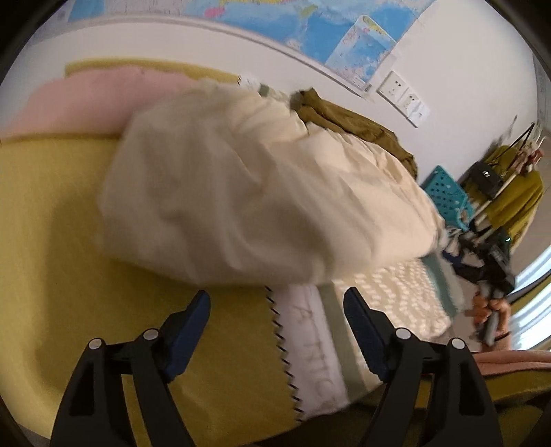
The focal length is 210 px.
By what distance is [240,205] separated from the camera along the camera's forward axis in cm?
12.9

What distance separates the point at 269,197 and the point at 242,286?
0.066 m

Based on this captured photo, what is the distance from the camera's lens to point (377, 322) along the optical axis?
78 mm

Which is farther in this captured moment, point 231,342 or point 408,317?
point 408,317

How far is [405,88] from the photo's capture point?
1.354 ft

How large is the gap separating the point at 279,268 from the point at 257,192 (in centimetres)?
5.2

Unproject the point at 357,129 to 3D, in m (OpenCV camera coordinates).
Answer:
(0.189, -0.247, 0.424)

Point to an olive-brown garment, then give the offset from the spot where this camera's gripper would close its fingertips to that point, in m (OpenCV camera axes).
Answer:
(351,124), offset (0.175, -0.293, 0.292)

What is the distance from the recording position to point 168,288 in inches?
4.77

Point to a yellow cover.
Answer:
(69, 258)

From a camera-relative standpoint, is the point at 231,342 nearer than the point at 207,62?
Yes

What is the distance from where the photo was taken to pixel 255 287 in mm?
153

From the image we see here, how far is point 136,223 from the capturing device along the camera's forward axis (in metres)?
0.092

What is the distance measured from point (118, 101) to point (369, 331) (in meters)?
0.294

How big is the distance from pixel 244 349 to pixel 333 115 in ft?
1.498

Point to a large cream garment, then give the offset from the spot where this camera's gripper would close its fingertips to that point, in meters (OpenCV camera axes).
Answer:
(248, 193), offset (-0.018, -0.062, 0.004)

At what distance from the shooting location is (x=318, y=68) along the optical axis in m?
0.365

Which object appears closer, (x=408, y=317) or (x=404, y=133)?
(x=408, y=317)

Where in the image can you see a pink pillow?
[79, 100]

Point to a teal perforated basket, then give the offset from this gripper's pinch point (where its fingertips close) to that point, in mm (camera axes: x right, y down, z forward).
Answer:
(444,193), offset (758, -225, 591)

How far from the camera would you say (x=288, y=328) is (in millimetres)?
143

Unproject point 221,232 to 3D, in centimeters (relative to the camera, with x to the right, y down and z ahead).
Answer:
(-3.0, -0.2, 11.3)
